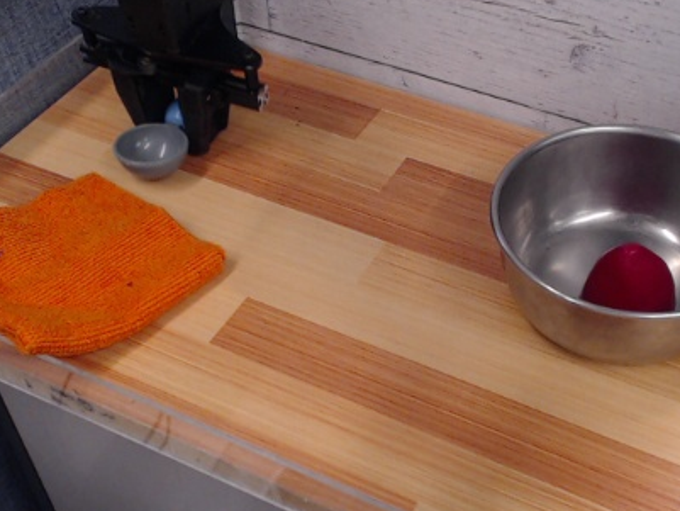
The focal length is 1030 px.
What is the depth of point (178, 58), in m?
0.494
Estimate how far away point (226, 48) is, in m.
0.499
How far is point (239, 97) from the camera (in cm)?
50.8
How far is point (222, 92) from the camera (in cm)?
51.0
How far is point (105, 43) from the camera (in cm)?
52.7
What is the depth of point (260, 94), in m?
0.510
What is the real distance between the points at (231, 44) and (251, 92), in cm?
2.5
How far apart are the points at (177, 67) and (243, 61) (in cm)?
4.4
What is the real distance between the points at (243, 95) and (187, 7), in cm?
4.9
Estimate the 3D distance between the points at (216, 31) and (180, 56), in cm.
2.4
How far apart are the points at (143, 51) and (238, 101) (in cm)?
5.0
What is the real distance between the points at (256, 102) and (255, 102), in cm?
0.2
